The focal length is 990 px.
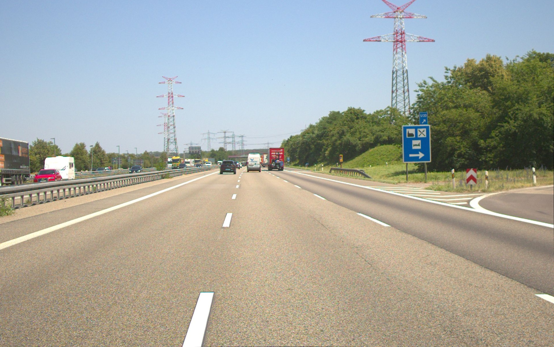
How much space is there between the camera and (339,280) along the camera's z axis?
41.4 ft

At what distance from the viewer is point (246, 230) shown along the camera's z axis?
21.3 metres

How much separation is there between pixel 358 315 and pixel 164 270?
4552mm

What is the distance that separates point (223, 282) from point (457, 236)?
8.62 m

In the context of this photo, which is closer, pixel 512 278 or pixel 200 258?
pixel 512 278

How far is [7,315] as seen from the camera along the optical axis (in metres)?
9.67

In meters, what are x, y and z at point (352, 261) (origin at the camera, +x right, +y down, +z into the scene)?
(1.16, 1.37, 14.86)

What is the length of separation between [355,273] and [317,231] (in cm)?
745

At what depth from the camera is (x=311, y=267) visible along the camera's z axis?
46.1ft

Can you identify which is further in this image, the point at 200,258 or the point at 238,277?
the point at 200,258

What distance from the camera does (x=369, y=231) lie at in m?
21.2

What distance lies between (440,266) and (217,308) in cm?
522

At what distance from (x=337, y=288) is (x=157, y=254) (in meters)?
4.70

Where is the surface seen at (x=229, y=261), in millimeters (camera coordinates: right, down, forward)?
(-676, 1354, 14684)

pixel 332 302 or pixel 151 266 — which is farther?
pixel 151 266

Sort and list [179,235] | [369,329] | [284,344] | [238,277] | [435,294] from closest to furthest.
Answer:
1. [284,344]
2. [369,329]
3. [435,294]
4. [238,277]
5. [179,235]

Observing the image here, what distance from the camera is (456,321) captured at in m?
9.43

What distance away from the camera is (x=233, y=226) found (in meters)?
22.9

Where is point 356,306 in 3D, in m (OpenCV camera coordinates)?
(0.85, 1.42, 10.37)

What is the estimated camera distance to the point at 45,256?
15.2 metres

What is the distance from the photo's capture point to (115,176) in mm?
52380

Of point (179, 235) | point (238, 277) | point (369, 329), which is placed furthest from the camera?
point (179, 235)

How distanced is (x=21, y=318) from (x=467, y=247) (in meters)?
9.91
